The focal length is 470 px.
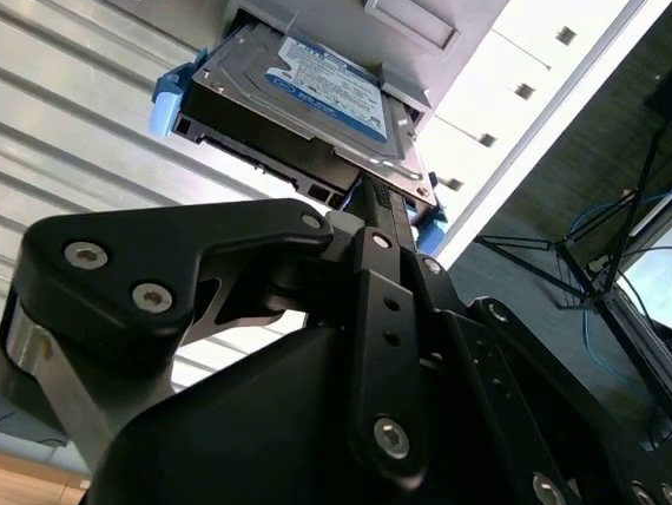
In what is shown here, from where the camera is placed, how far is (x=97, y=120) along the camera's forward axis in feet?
1.056

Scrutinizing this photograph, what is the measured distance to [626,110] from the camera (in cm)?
111.8

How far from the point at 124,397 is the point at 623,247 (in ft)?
3.938

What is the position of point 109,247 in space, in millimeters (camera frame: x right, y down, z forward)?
(-38, -1, 78)

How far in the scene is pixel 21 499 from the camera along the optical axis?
0.854 m

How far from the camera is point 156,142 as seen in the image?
330 millimetres

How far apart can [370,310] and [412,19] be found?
23.6cm

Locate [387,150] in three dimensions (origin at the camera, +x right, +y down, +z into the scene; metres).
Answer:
(0.021, -0.042, 0.192)

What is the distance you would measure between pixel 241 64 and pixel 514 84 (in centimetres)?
20.0

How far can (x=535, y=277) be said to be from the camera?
144.1 centimetres

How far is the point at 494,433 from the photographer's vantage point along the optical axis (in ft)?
0.236

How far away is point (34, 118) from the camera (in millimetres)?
321

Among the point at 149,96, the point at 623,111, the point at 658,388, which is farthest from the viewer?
the point at 623,111

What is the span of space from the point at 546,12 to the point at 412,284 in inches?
9.80

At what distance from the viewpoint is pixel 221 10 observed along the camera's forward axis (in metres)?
0.277

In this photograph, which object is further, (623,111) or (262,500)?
(623,111)

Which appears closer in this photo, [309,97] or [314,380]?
[314,380]

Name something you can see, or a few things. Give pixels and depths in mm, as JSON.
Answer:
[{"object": "disk", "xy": [320, 84], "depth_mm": 215}]
